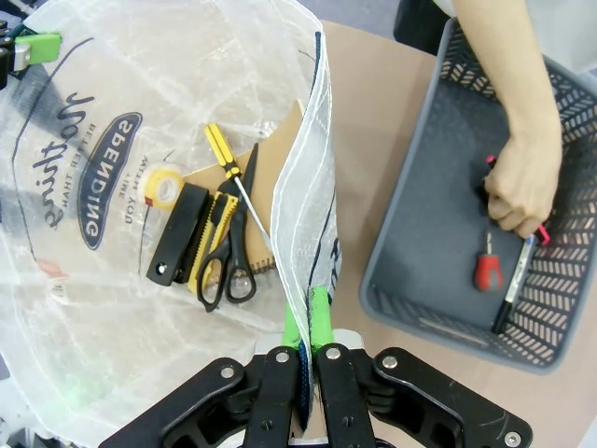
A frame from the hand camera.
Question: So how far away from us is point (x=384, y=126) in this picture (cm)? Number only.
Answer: 40.8

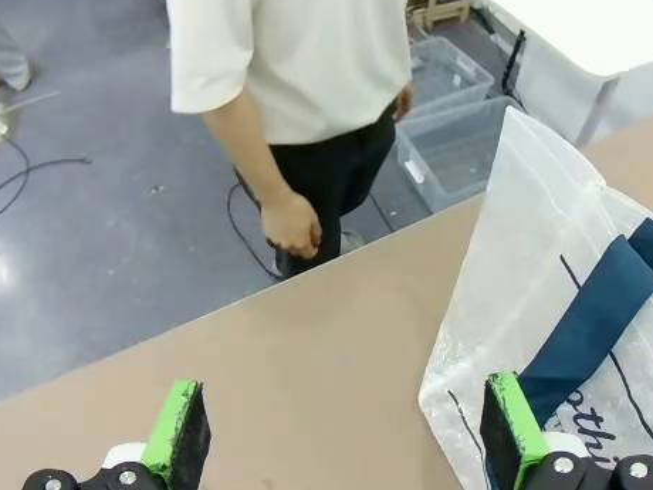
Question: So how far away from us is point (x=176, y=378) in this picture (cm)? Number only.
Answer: 50.2

